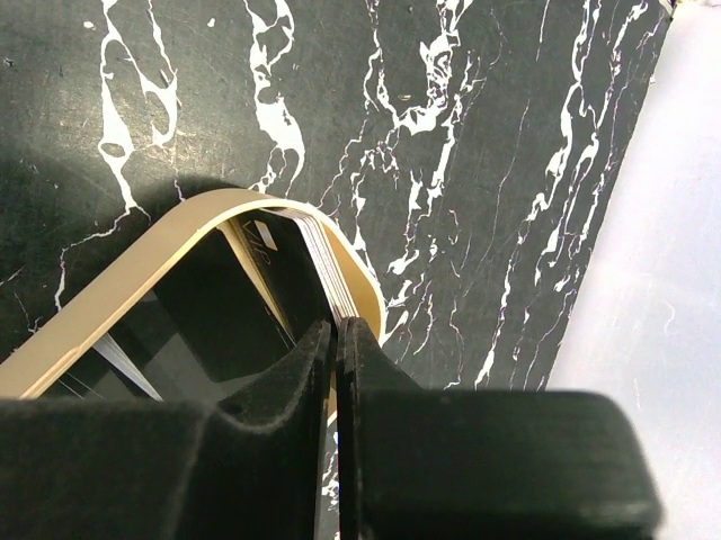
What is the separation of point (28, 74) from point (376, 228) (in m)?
0.151

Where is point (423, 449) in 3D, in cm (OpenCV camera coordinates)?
(0.4, 1.3, 3.2)

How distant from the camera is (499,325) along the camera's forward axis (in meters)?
0.333

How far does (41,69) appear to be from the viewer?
0.434 ft

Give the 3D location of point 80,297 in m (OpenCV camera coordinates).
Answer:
(-0.089, 0.007, 0.140)

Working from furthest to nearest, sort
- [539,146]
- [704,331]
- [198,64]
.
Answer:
[704,331] > [539,146] > [198,64]

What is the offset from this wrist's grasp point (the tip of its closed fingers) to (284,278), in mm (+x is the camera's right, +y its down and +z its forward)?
(-21, -15, 17)

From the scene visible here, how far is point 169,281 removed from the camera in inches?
6.55

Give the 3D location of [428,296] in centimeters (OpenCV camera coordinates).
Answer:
(4.1, 1.4, 27.2)

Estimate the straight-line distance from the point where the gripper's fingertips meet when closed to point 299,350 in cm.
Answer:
4.1

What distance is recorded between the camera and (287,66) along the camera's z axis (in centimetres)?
17.8

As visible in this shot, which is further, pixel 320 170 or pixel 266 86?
pixel 320 170

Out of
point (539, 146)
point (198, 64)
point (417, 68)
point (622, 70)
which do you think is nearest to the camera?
point (198, 64)

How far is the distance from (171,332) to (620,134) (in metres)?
0.367

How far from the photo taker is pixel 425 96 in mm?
225

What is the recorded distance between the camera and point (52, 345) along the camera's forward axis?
4.99 inches

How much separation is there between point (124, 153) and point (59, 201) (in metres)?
0.026

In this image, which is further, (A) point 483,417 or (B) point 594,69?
(B) point 594,69

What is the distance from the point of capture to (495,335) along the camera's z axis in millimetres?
333

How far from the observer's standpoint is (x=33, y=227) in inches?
5.61

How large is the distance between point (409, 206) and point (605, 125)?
0.207m

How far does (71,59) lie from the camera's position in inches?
5.36

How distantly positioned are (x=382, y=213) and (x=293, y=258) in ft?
0.294

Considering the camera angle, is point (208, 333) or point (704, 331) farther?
point (704, 331)

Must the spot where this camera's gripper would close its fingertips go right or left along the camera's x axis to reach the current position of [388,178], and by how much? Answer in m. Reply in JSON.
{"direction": "right", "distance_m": 0.022}

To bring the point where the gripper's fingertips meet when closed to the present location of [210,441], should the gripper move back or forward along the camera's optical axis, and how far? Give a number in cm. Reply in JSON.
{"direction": "back", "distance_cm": 11.2}

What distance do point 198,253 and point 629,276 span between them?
389 mm
